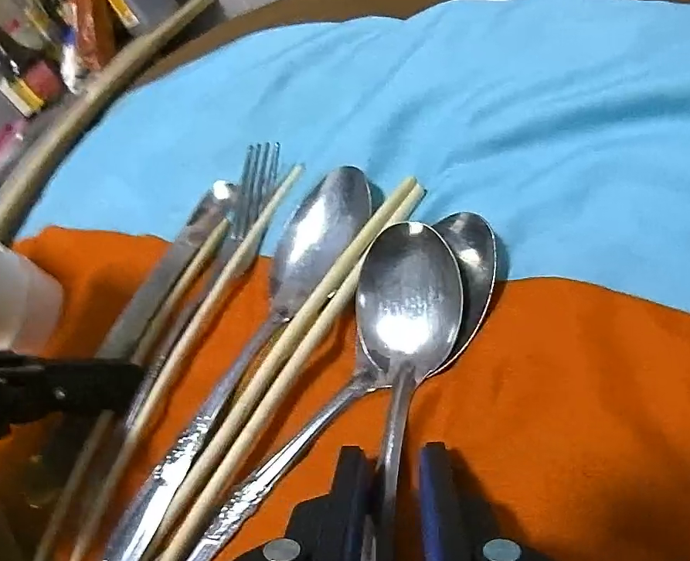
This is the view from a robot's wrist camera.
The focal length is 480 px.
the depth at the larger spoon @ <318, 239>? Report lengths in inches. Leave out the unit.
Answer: 6.4
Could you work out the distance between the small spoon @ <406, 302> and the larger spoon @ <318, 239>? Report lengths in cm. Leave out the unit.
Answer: 4.2
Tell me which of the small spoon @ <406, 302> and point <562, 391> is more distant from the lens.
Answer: small spoon @ <406, 302>
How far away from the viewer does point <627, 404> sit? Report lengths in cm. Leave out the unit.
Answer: 9.9
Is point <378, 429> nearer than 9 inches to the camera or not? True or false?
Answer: true
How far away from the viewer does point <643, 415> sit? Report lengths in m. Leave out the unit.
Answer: 0.096
